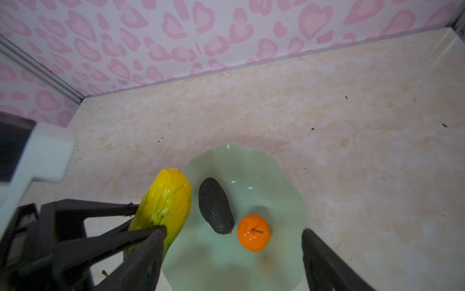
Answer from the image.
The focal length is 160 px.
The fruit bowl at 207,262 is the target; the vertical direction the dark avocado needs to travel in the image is down.
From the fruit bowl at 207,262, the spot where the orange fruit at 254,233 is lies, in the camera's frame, 0.072 m to the right, 0.056 m up and 0.026 m back.
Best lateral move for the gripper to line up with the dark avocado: left.
